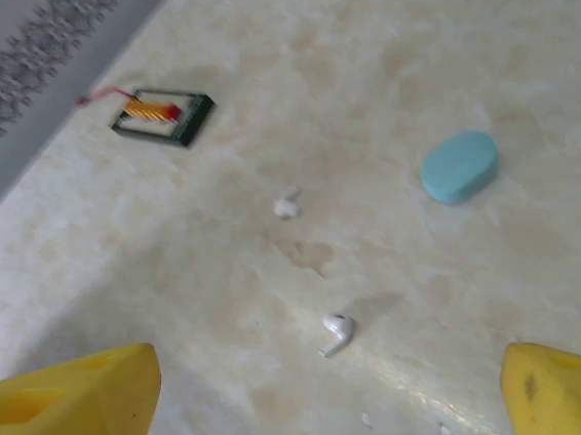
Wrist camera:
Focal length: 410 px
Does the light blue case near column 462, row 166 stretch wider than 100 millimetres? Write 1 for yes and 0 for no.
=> 0
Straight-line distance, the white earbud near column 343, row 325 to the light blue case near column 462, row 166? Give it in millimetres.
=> 143
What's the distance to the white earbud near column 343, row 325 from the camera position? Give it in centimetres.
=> 28.8
